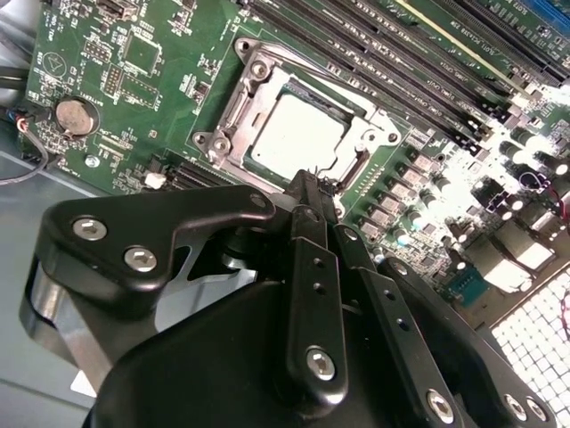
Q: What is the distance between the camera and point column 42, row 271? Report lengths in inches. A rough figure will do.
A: The camera is 3 in from point column 42, row 271.
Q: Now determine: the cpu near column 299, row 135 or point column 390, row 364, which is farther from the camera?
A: The cpu near column 299, row 135 lies farther out.
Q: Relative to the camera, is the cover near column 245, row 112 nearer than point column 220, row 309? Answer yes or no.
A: No
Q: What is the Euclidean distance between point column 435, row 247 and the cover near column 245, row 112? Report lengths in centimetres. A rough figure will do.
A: roughly 15 cm
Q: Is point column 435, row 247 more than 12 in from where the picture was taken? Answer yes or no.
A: No
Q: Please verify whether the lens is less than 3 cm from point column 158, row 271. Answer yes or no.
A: No
